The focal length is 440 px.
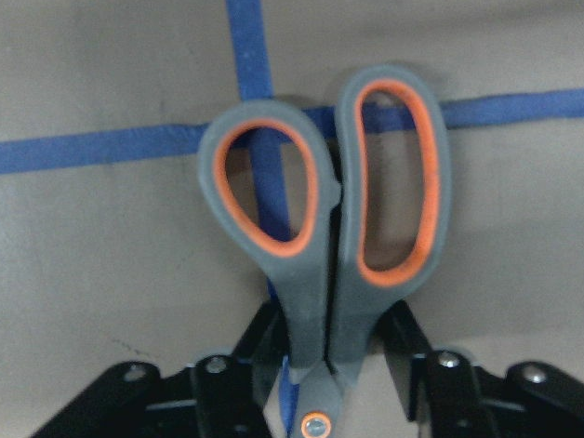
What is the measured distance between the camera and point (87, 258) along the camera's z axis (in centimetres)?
14.6

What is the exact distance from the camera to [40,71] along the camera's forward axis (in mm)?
135

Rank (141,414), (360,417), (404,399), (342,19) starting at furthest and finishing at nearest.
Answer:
(360,417) → (342,19) → (404,399) → (141,414)

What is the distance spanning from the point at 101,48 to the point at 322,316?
0.354 ft

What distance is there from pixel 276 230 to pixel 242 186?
0.060 ft

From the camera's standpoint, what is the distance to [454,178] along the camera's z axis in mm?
145

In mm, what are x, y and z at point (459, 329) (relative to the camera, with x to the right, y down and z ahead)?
(61, 40, 156)

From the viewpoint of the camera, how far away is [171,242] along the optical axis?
146mm

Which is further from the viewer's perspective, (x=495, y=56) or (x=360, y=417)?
(x=360, y=417)

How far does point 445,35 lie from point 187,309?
0.12m

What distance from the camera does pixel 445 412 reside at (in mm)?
88

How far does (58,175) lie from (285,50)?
8.2cm

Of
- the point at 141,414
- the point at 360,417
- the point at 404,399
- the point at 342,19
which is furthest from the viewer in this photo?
the point at 360,417

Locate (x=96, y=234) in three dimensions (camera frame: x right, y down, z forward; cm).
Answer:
(-6.4, 0.5, 14.5)

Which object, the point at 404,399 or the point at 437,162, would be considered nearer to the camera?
the point at 404,399

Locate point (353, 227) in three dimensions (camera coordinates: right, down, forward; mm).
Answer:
(19, 3, 135)

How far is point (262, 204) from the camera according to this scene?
143mm

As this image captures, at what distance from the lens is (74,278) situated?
14.7 cm

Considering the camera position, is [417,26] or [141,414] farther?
[417,26]

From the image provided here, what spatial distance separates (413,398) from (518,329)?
0.230 feet

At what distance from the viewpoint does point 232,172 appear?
0.14 m

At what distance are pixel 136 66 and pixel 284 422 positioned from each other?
131mm

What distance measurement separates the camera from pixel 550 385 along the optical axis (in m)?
0.10
